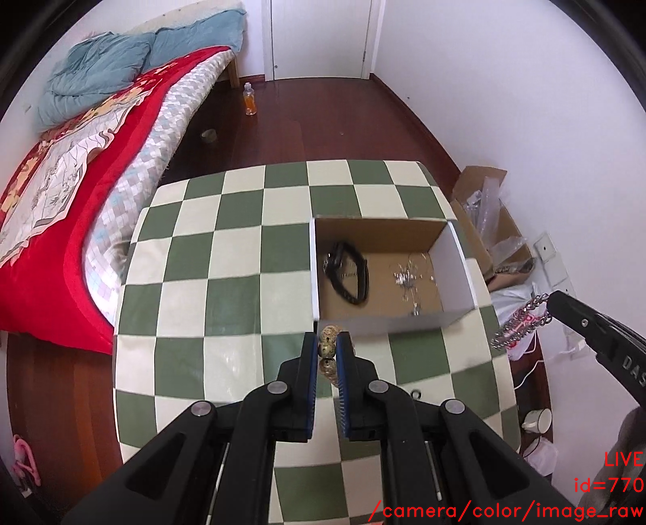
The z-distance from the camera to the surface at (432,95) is 1.07 m.
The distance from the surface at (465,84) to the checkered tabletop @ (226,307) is 1.33 m.
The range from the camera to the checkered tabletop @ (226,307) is 0.30 m.
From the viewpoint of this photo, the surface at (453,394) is 0.26 m away.
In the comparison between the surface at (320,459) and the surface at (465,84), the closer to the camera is the surface at (320,459).
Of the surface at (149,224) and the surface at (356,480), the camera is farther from the surface at (149,224).
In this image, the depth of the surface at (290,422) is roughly 0.06 m.
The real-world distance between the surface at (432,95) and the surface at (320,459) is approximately 1.64 m.
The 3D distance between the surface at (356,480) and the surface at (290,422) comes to 0.25 m.
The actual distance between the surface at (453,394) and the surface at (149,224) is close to 0.54 m.
